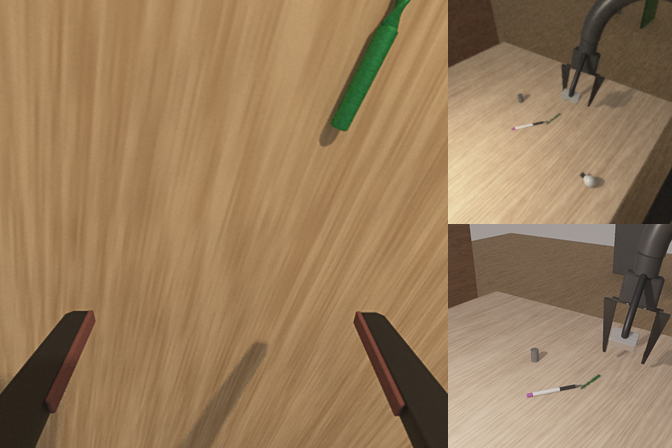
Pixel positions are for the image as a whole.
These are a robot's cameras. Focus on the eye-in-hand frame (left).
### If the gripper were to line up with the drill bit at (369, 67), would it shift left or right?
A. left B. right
B

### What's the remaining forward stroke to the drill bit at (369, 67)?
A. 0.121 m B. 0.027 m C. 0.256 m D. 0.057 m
B

